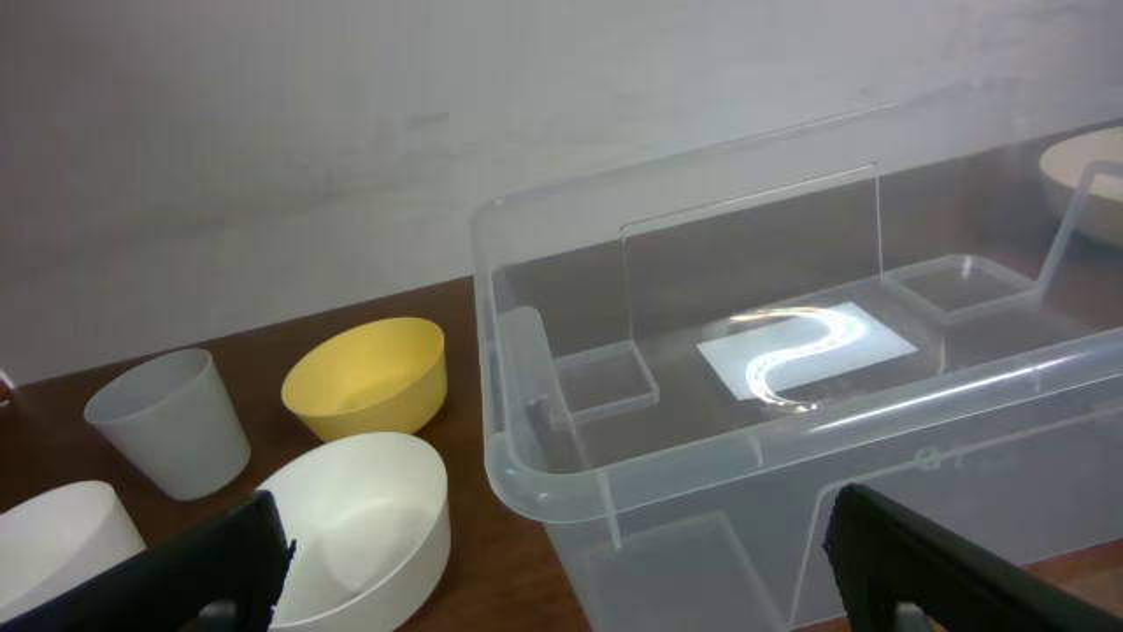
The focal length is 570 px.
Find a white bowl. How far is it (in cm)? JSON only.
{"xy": [360, 492], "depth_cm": 33.9}
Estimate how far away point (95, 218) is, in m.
0.571
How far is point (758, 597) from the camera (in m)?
0.212
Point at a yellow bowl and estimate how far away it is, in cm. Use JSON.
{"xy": [364, 385], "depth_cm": 44.5}
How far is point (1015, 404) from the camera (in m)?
0.178
